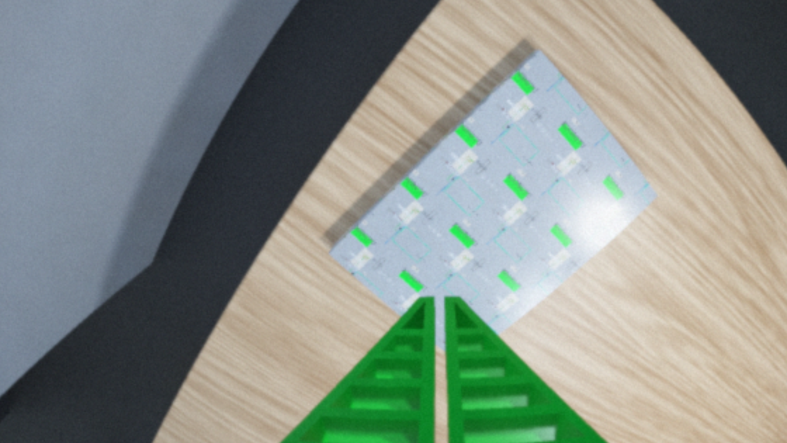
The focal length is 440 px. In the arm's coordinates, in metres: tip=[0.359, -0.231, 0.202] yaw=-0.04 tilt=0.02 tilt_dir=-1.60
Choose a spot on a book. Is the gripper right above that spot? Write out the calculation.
Book: pixel (499, 204)
Where the gripper would land: (437, 141)
Offset right in the picture ≈ 0.051 m
Offset up in the picture ≈ -0.050 m
Picture right, in the arm's axes = (cos(yaw), sin(yaw)) = (cos(-0.04), sin(-0.04)) = (0.999, -0.040)
Picture up, in the arm's axes = (-sin(yaw), cos(yaw)) = (0.040, 0.999)
Move = offset right × picture right + offset up × picture up = 0.051 × (0.999, -0.040) + (-0.050) × (0.040, 0.999) = (0.049, -0.052) m
Target = tip + move = (0.359, -0.231) + (0.049, -0.052) = (0.408, -0.283) m
Length of the move = √(0.049² + (-0.052)²) = 0.071 m
Lined up (within 0.02 m)? 0.071 ≥ 0.02, so no
